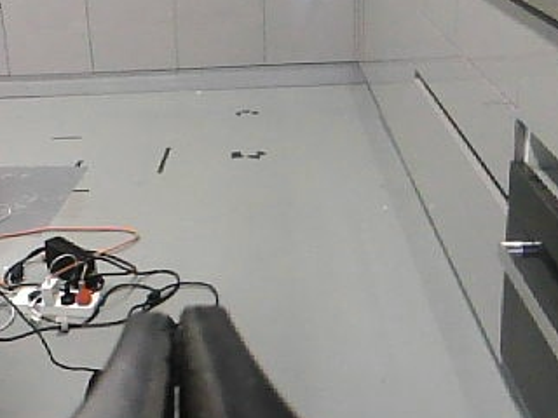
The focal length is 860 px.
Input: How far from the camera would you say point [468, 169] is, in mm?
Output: 1681
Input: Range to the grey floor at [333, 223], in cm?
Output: 215.8
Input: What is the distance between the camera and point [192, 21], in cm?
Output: 326.7
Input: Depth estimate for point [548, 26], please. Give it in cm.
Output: 115.5
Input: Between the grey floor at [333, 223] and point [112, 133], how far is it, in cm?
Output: 107.2
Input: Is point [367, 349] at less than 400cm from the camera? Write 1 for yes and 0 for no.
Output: 1
